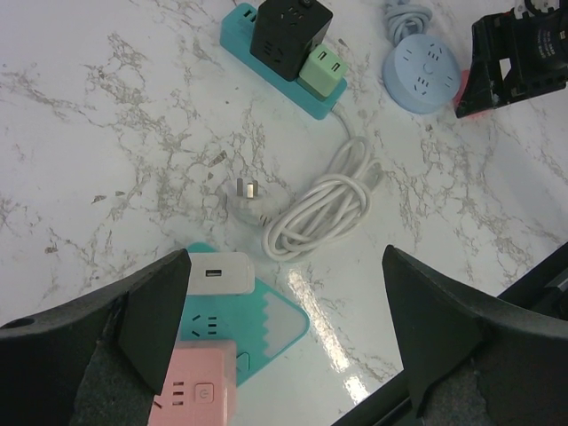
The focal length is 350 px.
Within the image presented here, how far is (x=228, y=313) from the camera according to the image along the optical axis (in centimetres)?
31.0

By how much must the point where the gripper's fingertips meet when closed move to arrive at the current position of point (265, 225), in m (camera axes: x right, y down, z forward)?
(-0.024, -0.006, 0.226)

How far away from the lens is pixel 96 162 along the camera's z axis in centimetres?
35.1

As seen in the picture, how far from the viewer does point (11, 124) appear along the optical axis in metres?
0.340

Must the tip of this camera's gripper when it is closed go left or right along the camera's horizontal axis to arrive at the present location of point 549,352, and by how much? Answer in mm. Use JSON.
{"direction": "right", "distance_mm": 43}

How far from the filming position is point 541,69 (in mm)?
375

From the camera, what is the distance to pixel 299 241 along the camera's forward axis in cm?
36.8

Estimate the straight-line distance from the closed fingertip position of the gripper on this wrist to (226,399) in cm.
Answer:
15.2

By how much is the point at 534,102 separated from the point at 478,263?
286mm

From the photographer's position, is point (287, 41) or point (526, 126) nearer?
point (287, 41)

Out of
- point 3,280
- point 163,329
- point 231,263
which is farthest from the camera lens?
point 3,280

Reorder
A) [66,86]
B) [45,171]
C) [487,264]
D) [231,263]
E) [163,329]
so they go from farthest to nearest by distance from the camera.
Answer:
1. [487,264]
2. [66,86]
3. [45,171]
4. [231,263]
5. [163,329]

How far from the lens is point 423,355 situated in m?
0.106

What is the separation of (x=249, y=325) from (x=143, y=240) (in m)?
0.136

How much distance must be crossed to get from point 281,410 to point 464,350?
1.007 feet

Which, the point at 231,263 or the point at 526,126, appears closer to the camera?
the point at 231,263

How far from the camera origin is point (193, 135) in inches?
15.05

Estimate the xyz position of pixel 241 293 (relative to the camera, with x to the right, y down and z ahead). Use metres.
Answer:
(-0.036, 0.059, 0.262)

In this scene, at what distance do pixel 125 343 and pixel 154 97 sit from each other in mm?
351

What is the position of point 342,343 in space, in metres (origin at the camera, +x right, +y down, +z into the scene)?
(0.056, 0.136, 0.368)

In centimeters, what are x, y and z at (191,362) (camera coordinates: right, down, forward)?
(-6.9, 10.5, 24.5)

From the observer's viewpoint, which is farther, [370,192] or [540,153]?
[540,153]

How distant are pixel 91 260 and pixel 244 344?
16.6 cm

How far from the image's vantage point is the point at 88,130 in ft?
1.168

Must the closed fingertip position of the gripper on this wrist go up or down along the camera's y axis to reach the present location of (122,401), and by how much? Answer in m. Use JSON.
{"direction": "down", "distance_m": 0.030}

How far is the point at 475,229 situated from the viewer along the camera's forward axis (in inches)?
17.47
